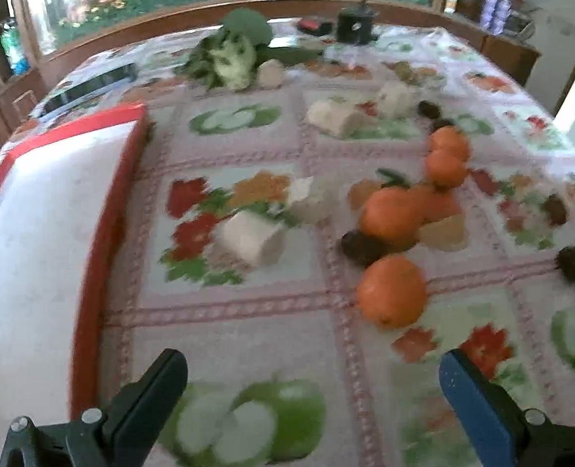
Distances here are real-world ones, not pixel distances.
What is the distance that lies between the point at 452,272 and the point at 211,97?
285mm

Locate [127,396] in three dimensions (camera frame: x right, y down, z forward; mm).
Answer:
(-50, 47, 73)

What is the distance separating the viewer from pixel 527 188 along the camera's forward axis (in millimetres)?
217

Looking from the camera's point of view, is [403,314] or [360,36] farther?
[360,36]

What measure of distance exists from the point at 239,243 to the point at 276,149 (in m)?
0.107

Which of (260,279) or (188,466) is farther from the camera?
(260,279)

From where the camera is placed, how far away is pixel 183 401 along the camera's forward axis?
0.126 metres

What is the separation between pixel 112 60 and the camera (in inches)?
17.20

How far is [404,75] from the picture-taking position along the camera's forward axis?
0.337m

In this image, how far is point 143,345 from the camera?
0.143m

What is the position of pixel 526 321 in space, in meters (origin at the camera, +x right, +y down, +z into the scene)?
(0.152, 0.053, 0.143)

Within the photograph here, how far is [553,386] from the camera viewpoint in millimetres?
114

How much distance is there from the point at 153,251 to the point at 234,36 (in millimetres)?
308

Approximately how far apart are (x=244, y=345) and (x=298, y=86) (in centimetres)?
27.6

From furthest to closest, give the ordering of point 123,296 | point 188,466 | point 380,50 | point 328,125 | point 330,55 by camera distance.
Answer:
point 380,50 → point 330,55 → point 328,125 → point 123,296 → point 188,466

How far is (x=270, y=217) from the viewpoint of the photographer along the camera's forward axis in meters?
0.194

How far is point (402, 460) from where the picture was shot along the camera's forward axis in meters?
0.104
